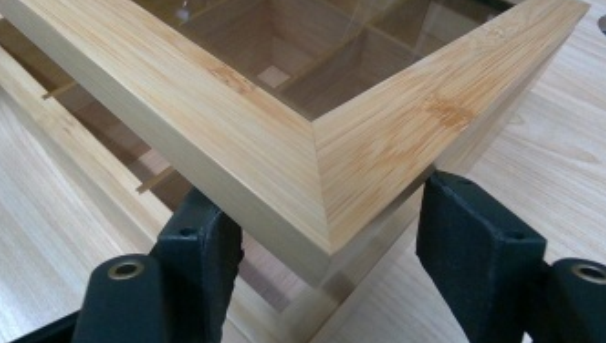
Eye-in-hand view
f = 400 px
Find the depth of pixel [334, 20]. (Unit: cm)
21.9 centimetres.

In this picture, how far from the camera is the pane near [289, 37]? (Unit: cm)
25.0 centimetres.

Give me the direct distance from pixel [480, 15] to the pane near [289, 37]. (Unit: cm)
11.3 centimetres.

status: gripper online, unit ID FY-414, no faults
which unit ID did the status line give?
Unit ID FY-414

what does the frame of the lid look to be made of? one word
Wood

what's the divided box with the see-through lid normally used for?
It's normally used to store small items sorted into separate compartments.

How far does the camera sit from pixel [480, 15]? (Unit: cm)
23.5 centimetres.

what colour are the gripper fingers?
The gripper fingers are black.

